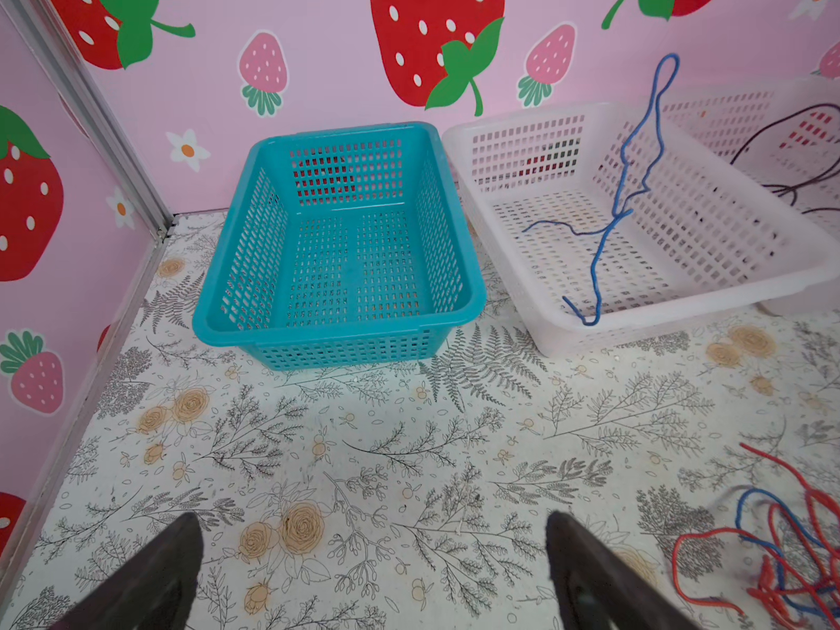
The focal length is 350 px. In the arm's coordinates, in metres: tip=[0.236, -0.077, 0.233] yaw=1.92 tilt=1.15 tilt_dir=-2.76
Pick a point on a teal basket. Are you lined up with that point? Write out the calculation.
Teal basket: at (344, 279)
Where the gripper would land, going straight down: (398, 603)
Gap right in the image ≈ -0.056 m
Gap up in the image ≈ 0.332 m
Image right, in the arm's axes = (cos(yaw), sin(yaw)) = (cos(1.92), sin(1.92)) = (-0.342, 0.940)
Image up, in the arm's axes = (-sin(yaw), cos(yaw)) = (-0.940, -0.342)
Move = gap right · image right + gap up · image up = -0.056 · (-0.342, 0.940) + 0.332 · (-0.940, -0.342) = (-0.293, -0.166) m
New position = tip + move = (0.236, -0.077) + (-0.293, -0.166) = (-0.057, -0.243) m
Length of the move = √((-0.293)² + (-0.166)²) = 0.337 m
Lined up (within 0.02 m)? 0.337 ≥ 0.02, so no
